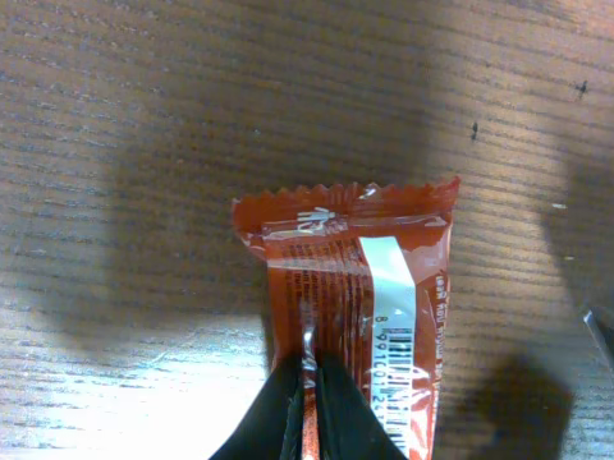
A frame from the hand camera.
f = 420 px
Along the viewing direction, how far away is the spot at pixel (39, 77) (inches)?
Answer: around 3.6 inches
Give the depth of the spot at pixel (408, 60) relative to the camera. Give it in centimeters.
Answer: around 10.9 centimeters
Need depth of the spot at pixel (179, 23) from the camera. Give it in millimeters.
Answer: around 95 millimeters
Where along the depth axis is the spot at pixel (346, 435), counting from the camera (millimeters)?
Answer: around 61 millimeters
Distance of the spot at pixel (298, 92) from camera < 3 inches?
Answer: no
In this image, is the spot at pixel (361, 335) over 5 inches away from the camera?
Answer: no
